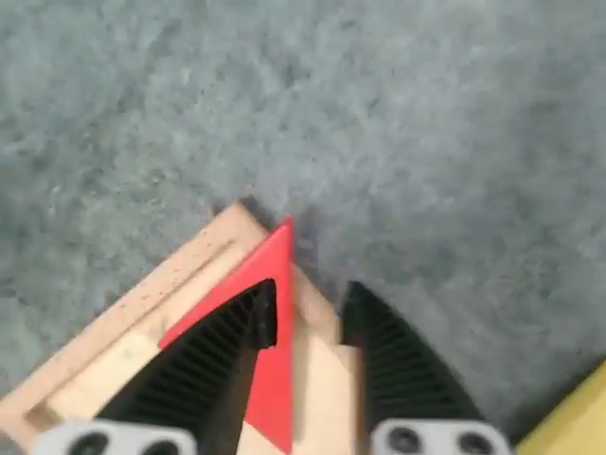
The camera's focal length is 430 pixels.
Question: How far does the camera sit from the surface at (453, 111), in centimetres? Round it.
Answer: 16 cm

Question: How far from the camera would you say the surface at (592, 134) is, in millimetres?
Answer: 168 mm

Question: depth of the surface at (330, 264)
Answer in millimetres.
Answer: 170 mm

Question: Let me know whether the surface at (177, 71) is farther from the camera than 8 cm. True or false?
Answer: True

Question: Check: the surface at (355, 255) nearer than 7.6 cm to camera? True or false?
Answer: False

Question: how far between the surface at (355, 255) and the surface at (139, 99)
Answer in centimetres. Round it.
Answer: 10 cm

